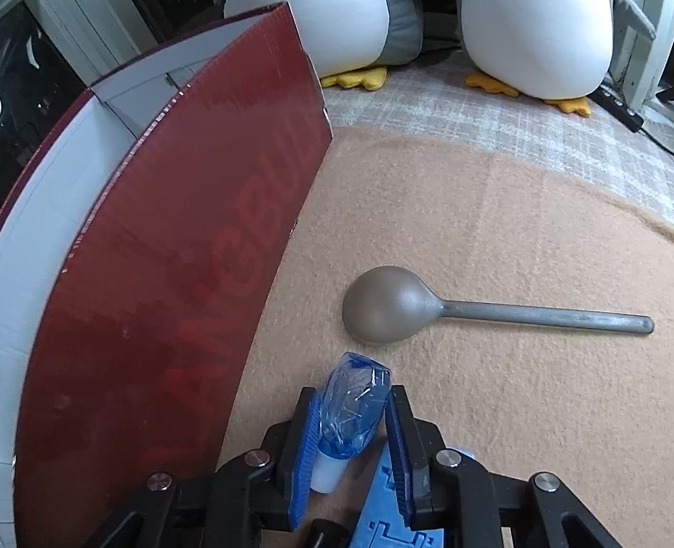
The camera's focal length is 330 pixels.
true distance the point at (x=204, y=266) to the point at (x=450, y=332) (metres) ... 0.107
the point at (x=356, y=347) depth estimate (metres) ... 0.145
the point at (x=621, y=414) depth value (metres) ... 0.098
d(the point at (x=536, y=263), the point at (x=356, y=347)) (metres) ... 0.100
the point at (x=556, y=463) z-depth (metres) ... 0.099
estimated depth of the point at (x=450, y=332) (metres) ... 0.138
